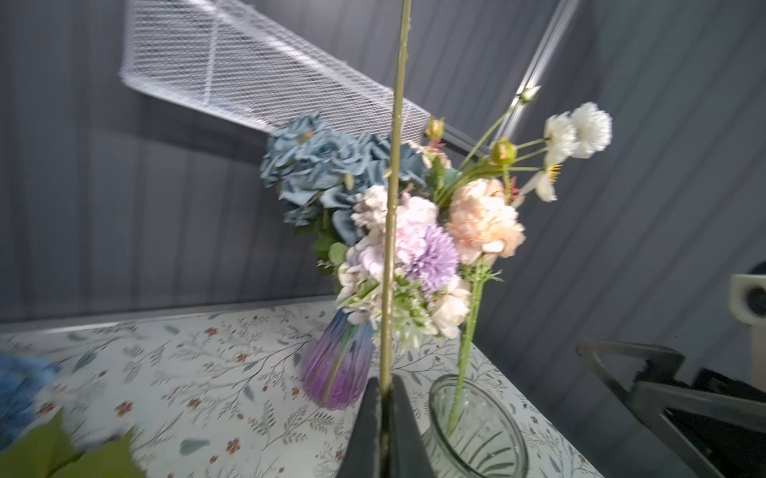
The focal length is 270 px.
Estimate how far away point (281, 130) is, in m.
0.272
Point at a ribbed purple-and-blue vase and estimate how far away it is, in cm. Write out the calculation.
Pixel: (336, 371)
Edge pixels: (313, 350), (368, 374)
Size in pixels = √((368 − 313)² + (374 − 350)²) = 60 px
Actual size ≈ 9.4 cm
Depth = focal length × actual size / size in pixels = 270 × 9.4 / 60 = 42.3 cm
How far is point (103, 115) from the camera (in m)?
0.340
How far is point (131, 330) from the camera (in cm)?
42.3
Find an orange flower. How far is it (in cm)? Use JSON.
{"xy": [126, 405], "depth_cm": 34.1}
